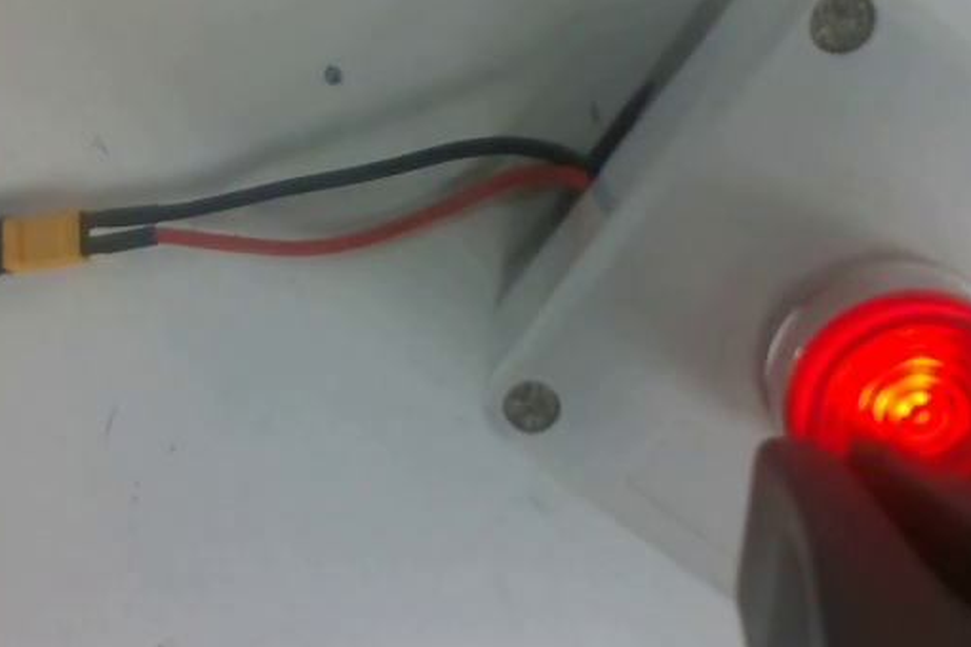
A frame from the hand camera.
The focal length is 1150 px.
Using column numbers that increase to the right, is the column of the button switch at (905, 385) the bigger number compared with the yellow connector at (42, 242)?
yes
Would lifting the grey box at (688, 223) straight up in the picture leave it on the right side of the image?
yes
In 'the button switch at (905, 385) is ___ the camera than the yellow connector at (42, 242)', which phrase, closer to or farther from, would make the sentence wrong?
farther from
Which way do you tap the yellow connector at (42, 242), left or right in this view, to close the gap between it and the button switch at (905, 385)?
right
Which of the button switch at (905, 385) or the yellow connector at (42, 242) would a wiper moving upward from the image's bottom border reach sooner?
the button switch
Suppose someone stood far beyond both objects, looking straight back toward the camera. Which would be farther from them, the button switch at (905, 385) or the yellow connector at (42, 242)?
the button switch
